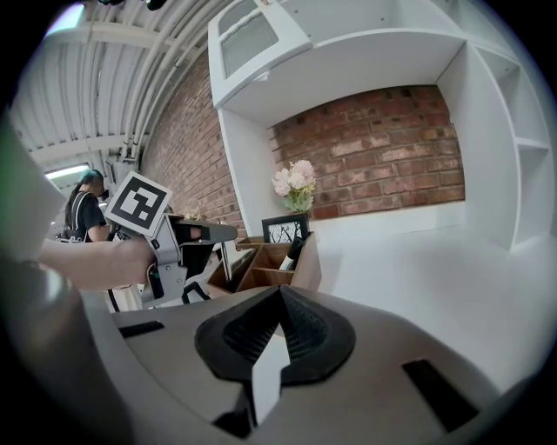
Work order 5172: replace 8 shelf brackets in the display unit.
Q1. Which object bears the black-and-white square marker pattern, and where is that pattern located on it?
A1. The black-and-white square marker is mounted on top of the gripper device at the left.

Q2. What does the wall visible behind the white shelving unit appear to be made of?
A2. Red brick

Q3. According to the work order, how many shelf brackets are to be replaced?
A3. The work order specifies that 8 shelf brackets are to be replaced.

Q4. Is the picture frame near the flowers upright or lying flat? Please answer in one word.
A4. Upright

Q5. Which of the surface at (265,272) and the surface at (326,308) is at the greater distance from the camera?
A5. the surface at (265,272)

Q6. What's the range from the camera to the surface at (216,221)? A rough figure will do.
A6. 37 inches

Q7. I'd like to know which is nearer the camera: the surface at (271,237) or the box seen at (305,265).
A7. the box seen at (305,265)

